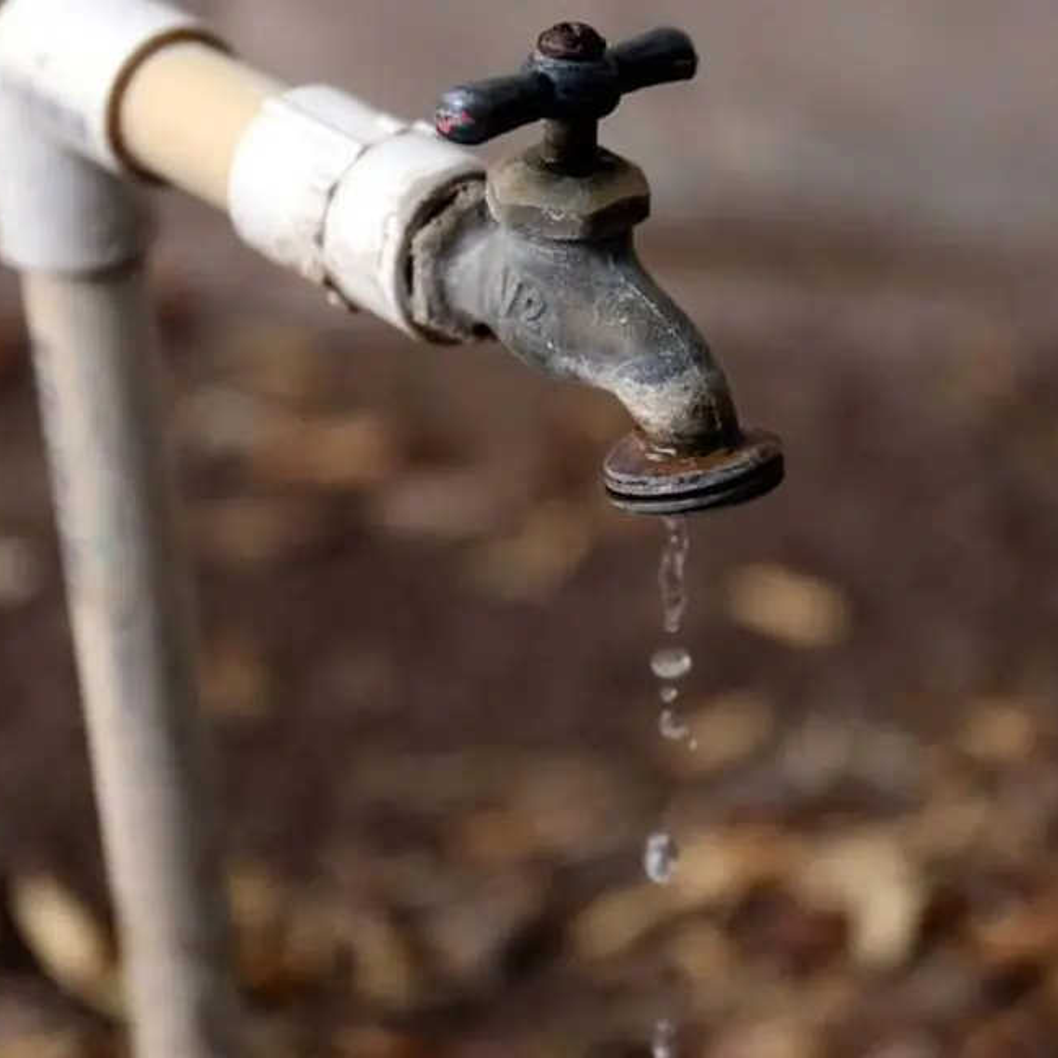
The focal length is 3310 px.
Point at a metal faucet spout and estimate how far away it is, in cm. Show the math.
Location: (586, 271)
Edge pixels: (503, 75), (688, 508)
Apparent span = √((688 − 503)² + (508 − 75)²) = 471 px
Real span ≈ 6.9 cm
Distance from the camera = focal length × real span / apparent span = 3310 × 6.9 / 471 = 48.5 cm
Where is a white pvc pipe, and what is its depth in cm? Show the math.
Location: (191, 115)
Edge pixels: (168, 183), (214, 48)
Apparent span = √((214 − 168)² + (183 − 48)²) = 143 px
Real span ≈ 2.3 cm
Distance from the camera = focal length × real span / apparent span = 3310 × 2.3 / 143 = 53.2 cm
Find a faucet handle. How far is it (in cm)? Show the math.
Location: (565, 88)
Edge pixels: (438, 133), (696, 46)
Apparent span = √((696 − 438)² + (133 − 46)²) = 272 px
Real span ≈ 3.9 cm
Distance from the camera = focal length × real span / apparent span = 3310 × 3.9 / 272 = 47.5 cm
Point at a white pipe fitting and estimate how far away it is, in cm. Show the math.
Location: (342, 193)
Edge pixels: (252, 124), (420, 332)
Apparent span = √((420 − 252)² + (332 − 124)²) = 267 px
Real span ≈ 4.2 cm
Distance from the camera = focal length × real span / apparent span = 3310 × 4.2 / 267 = 52.1 cm
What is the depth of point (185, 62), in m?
0.542
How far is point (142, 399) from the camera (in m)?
0.578
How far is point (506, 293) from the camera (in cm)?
49.5
